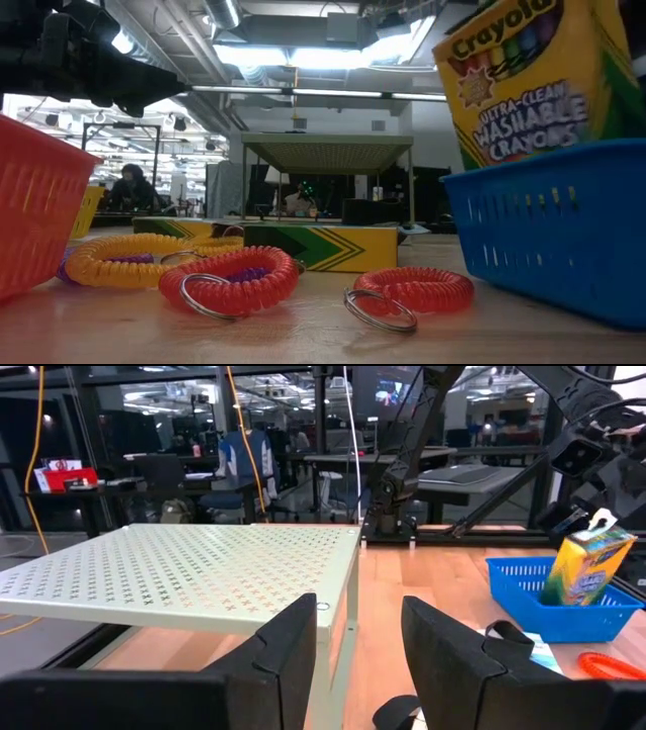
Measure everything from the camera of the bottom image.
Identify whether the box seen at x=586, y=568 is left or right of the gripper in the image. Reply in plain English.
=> The answer is right.
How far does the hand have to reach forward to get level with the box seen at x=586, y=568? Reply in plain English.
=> Approximately 228 mm.
